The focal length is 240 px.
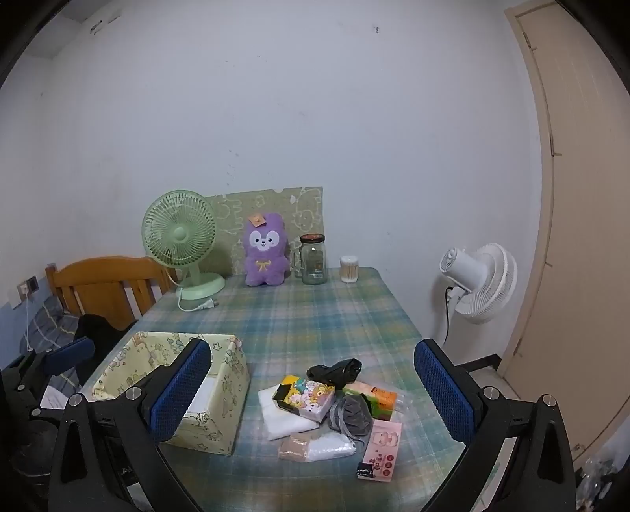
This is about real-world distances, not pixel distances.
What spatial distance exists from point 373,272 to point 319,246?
257 millimetres

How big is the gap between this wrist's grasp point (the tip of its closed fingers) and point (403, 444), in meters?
0.254

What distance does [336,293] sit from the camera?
27.63 inches

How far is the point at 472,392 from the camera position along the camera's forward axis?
0.212 ft

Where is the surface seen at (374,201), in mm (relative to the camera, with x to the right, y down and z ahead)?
(204, -233, 764)

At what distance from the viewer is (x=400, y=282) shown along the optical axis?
2.834 ft

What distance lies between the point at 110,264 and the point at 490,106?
1.717m

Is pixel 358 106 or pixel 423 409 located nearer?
pixel 423 409

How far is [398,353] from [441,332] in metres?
0.665

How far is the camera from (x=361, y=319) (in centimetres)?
56.2

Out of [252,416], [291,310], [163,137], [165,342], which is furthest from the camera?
[163,137]

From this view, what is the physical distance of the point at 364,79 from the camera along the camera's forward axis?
0.614 metres

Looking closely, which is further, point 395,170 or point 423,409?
point 395,170

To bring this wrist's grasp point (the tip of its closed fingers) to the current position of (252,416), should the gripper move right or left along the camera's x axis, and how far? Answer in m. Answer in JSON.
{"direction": "left", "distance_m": 0.087}

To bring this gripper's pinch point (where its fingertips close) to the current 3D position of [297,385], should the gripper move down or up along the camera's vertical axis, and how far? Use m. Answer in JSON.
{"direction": "down", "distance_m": 0.117}

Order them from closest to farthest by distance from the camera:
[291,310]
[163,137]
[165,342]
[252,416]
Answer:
1. [252,416]
2. [165,342]
3. [291,310]
4. [163,137]

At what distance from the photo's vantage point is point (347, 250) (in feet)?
2.684

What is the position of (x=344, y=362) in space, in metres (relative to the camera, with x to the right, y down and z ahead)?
(0.044, 0.128, 0.323)

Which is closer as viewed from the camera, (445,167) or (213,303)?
(213,303)

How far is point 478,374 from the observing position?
1077mm

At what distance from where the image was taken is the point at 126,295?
828 mm

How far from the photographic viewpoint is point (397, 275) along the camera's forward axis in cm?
85.4

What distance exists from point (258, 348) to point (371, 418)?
0.867ft

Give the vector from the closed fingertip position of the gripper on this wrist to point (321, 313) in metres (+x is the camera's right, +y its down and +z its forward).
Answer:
(0.019, 0.066, 0.462)

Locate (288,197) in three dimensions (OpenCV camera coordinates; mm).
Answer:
(-78, -237, 753)

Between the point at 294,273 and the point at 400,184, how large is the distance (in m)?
0.476

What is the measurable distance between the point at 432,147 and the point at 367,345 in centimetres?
69.9
